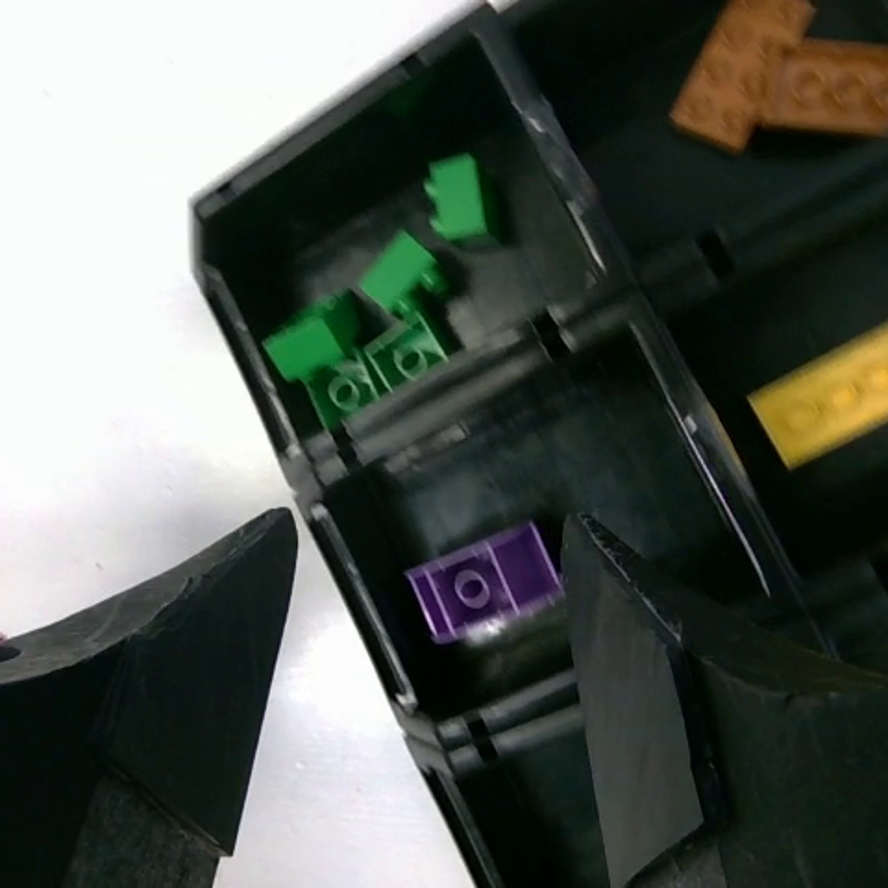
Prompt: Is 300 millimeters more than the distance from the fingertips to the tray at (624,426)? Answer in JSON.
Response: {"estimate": true}

